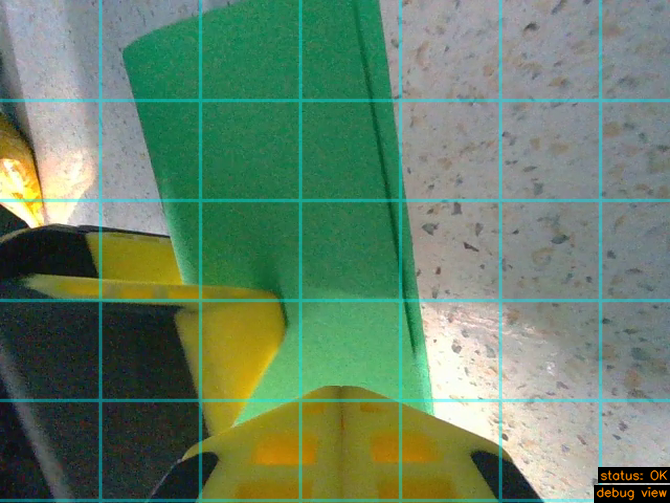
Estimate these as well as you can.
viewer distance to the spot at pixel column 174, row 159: 13.7 centimeters
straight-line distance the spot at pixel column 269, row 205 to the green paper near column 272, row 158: 1.4 centimeters
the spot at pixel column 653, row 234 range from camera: 7.5 centimeters
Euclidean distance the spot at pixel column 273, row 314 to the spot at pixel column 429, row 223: 5.4 centimeters
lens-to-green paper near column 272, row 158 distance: 12.0 centimeters
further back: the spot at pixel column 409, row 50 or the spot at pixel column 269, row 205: the spot at pixel column 269, row 205
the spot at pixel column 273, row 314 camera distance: 12.5 centimeters
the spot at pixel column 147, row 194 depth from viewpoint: 23.4 centimeters
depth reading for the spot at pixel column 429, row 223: 10.8 centimeters
